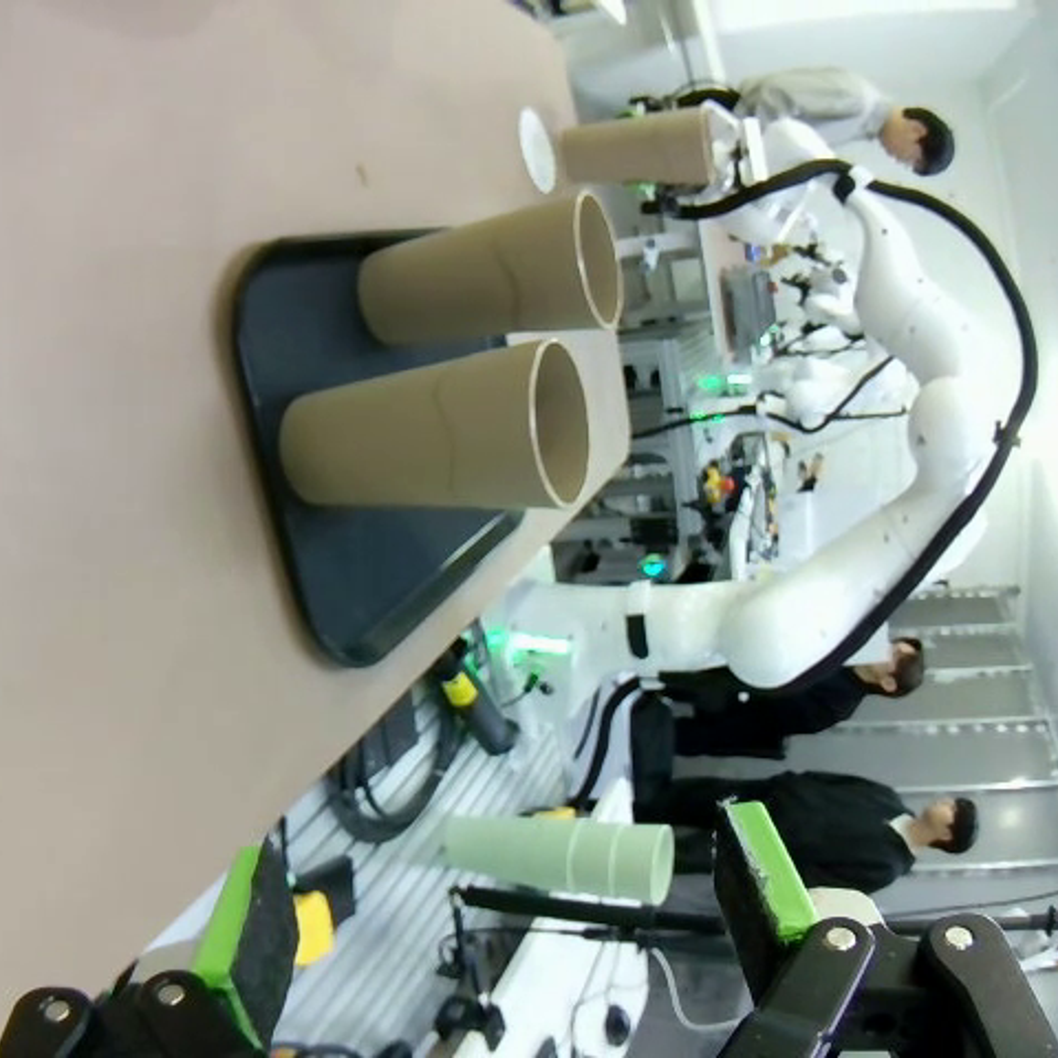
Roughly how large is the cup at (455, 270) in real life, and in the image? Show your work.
Actual size ~ 16.7 cm
Endpoints: (361, 278), (616, 258)
Size in pixels = sqrt((616 - 361)**2 + (278 - 258)**2) = 256 px
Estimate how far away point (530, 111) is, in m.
0.81
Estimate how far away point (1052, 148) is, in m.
3.02
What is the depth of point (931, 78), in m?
3.42
